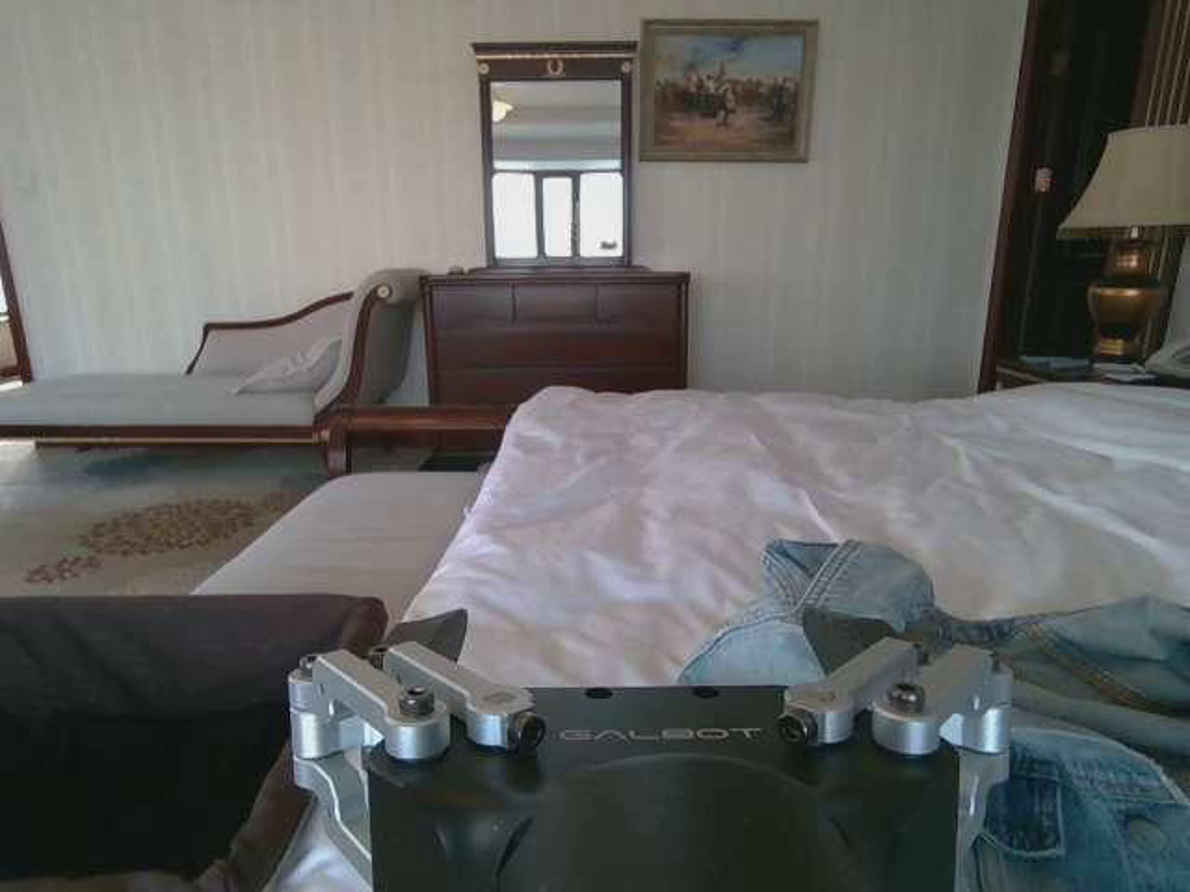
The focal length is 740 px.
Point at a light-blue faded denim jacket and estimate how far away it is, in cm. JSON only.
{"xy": [1084, 816], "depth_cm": 39.1}
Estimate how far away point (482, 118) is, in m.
3.373
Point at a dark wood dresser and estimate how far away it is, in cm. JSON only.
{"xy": [510, 333], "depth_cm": 319.6}
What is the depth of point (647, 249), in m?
3.587
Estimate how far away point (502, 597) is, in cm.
69.8
